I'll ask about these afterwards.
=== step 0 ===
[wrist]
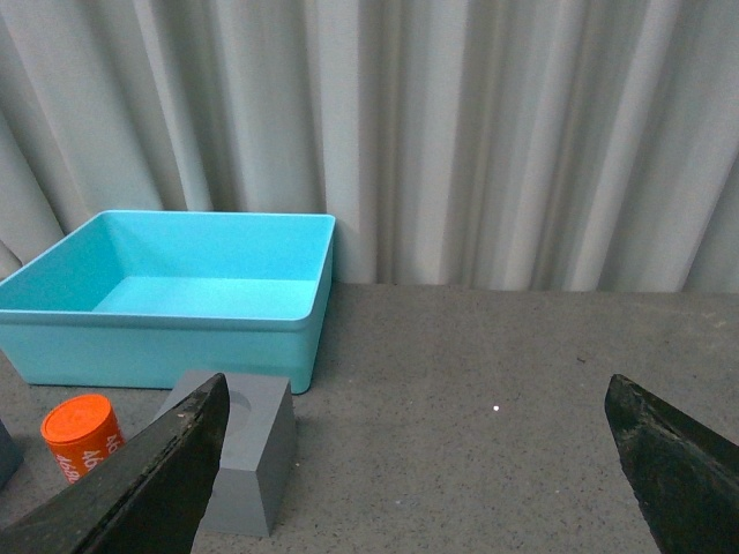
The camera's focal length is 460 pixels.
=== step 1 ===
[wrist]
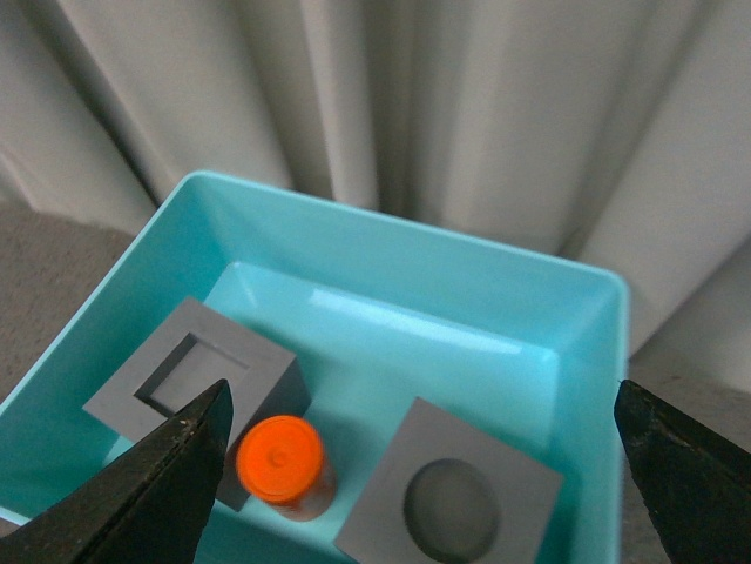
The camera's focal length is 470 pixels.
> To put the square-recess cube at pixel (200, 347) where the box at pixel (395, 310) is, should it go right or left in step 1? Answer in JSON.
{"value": "right"}
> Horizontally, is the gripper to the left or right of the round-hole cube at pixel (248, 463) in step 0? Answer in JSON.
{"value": "right"}
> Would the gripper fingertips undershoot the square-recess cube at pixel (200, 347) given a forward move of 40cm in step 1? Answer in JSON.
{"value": false}
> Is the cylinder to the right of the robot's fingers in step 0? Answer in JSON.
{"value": false}
